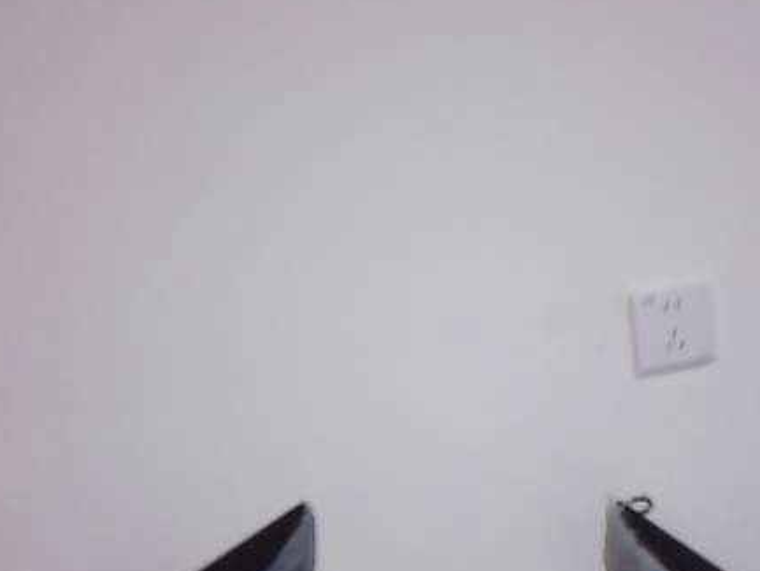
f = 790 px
The socket at 673,327 — how wide is it in reality?
=> About 94 mm.
How far does the socket at 673,327 lie from the point of view of this shot?
=> About 840 mm.
